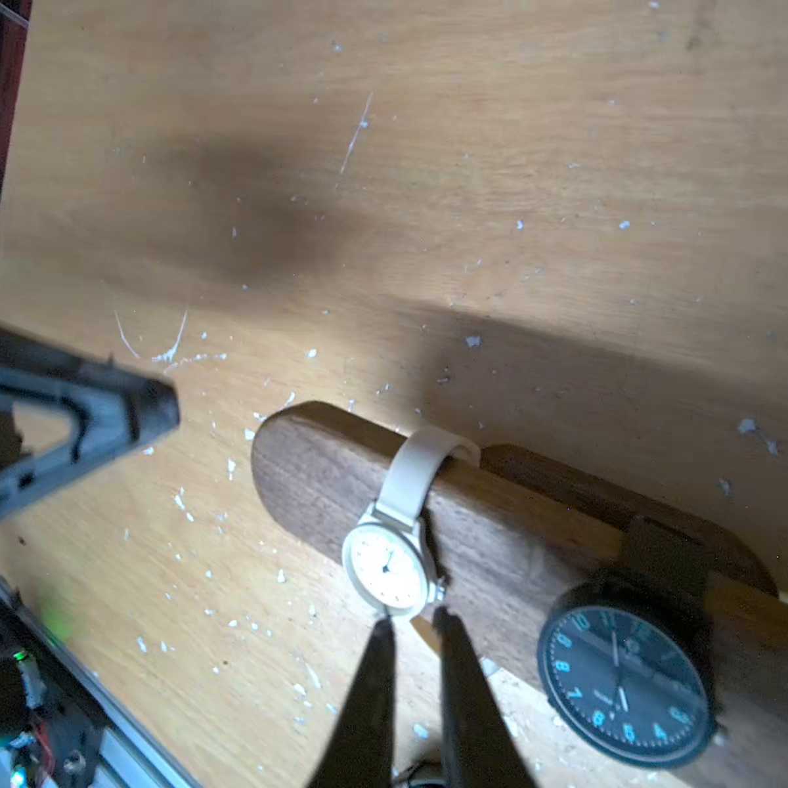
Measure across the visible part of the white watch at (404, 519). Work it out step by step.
Actual span ≈ 5.8 cm
Edge pixels: (376, 608), (435, 428)
Span in pixels = √((435 − 376)² + (608 − 428)²) = 189 px
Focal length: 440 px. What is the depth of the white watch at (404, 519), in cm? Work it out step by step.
Distance = focal length × actual span / span in pixels = 440 × 5.8 / 189 = 13.5 cm
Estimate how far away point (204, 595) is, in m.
0.302
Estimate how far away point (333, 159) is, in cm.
26.6
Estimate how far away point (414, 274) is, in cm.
23.8
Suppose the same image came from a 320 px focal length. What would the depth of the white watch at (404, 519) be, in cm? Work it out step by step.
Distance = focal length × actual span / span in pixels = 320 × 5.8 / 189 = 9.8 cm
